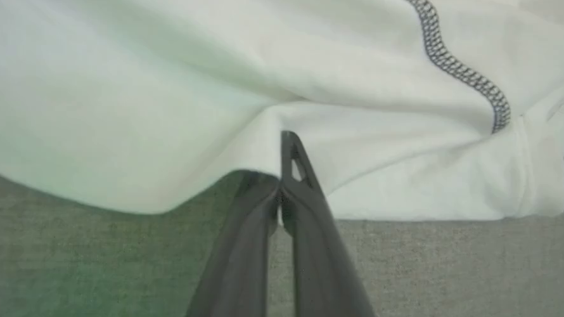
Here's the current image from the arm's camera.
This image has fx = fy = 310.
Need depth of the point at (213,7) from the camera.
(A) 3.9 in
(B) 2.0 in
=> A
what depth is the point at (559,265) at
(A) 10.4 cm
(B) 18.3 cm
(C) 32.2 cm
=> B
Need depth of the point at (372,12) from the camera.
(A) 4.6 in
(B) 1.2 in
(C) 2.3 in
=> A
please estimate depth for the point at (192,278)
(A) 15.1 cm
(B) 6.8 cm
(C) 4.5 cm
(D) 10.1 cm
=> D
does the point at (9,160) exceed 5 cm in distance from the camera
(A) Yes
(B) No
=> A
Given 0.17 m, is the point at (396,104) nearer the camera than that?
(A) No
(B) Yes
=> B
